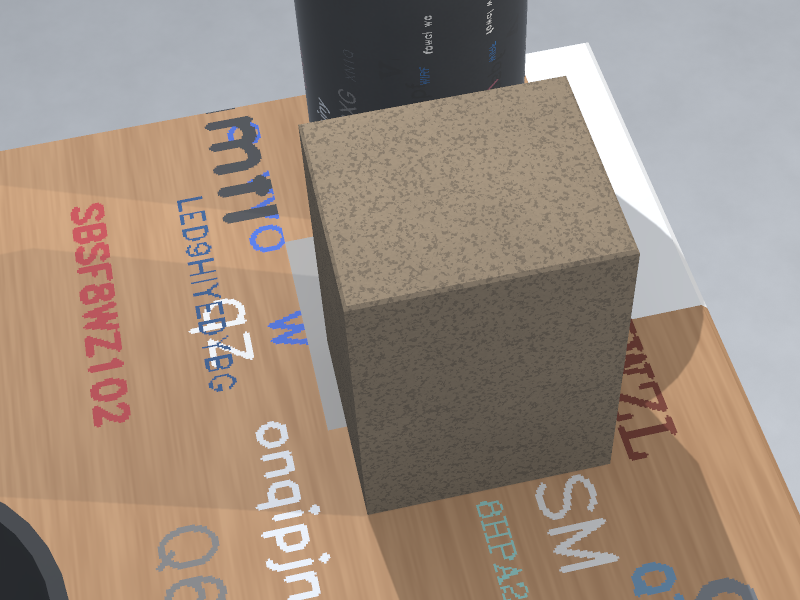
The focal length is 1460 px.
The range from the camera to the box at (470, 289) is 0.316 m.
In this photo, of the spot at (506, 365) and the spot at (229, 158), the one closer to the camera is the spot at (506, 365).
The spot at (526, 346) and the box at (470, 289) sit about 0.029 m from each other.
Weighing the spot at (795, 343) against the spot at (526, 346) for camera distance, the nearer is the spot at (526, 346).
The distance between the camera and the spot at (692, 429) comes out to 0.396 m.
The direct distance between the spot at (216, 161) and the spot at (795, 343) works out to 0.932 m.
